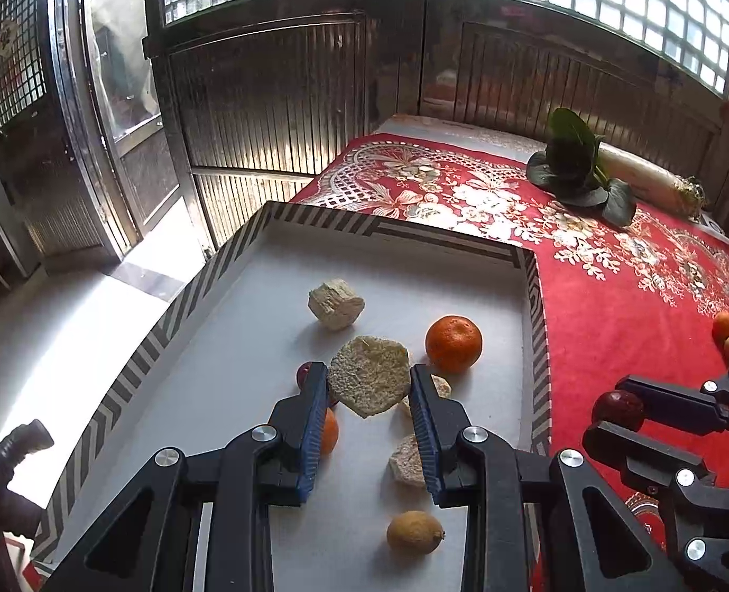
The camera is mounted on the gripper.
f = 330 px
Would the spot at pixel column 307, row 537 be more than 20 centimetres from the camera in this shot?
No.

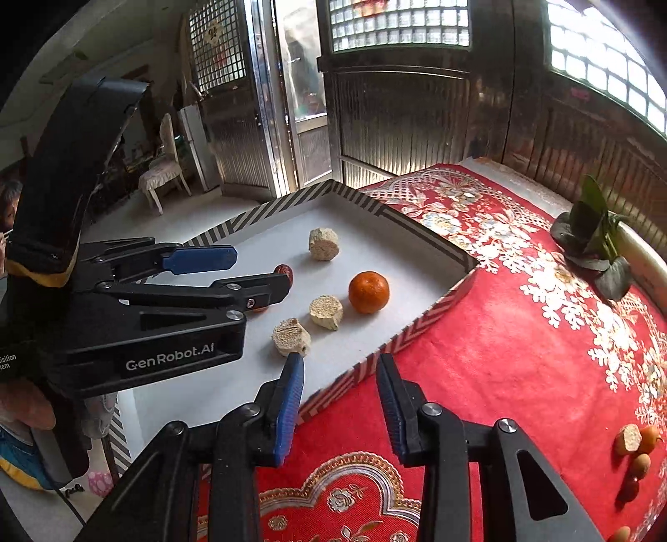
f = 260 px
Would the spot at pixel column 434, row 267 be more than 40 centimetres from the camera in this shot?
No.

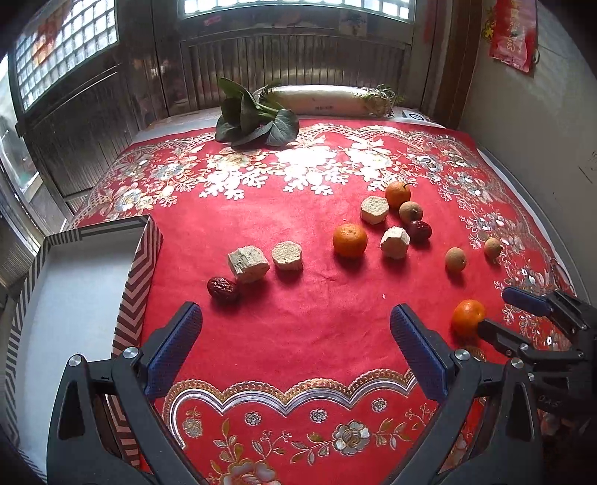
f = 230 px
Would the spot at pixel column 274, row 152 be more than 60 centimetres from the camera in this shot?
No.

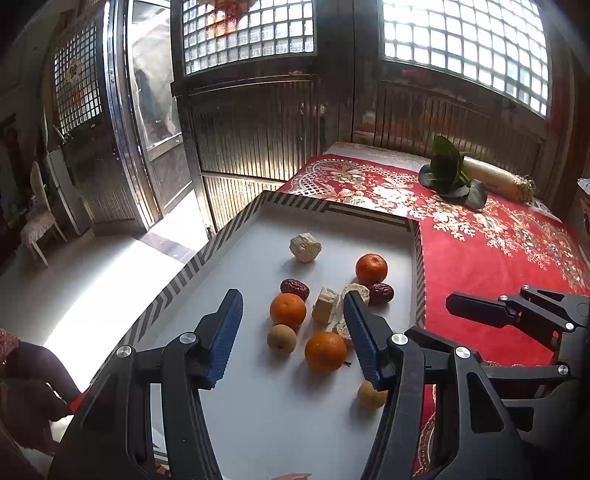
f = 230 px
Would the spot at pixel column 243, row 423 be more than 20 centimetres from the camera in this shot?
No.

